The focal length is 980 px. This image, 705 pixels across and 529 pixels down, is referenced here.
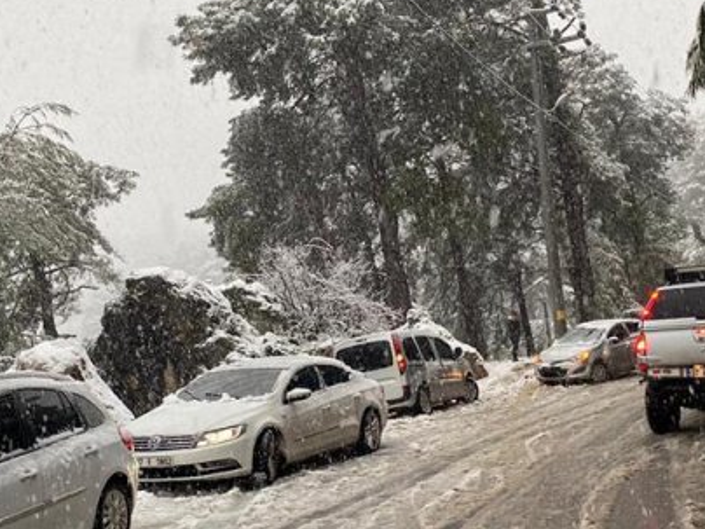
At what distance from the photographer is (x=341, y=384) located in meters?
14.0

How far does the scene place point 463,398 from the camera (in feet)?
69.8

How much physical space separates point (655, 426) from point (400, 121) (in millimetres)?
22899

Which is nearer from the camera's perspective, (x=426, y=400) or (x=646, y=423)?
(x=646, y=423)

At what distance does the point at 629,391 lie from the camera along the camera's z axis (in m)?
19.7

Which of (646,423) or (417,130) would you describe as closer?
(646,423)

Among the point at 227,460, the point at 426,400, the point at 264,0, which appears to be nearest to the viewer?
the point at 227,460

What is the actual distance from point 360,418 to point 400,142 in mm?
21009

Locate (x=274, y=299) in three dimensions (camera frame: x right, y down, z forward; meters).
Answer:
(-2.10, 0.96, 26.81)

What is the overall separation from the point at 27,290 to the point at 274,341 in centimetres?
1230

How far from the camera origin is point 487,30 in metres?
34.4

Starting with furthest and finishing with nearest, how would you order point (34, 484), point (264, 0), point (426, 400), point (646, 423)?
1. point (264, 0)
2. point (426, 400)
3. point (646, 423)
4. point (34, 484)

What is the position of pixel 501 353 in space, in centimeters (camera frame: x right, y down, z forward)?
(760, 454, 4973)

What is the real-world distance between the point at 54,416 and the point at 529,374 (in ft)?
63.9

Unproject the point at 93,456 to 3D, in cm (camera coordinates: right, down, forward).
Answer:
(-222, 165, 839)

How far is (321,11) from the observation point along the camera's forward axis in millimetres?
31756

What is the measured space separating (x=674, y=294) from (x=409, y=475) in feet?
14.2

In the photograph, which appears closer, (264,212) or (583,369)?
(583,369)

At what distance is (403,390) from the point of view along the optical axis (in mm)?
18974

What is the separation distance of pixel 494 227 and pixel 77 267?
15.6 metres

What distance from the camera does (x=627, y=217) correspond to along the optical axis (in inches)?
1476

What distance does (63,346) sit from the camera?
17489mm

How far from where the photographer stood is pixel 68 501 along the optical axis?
310 inches
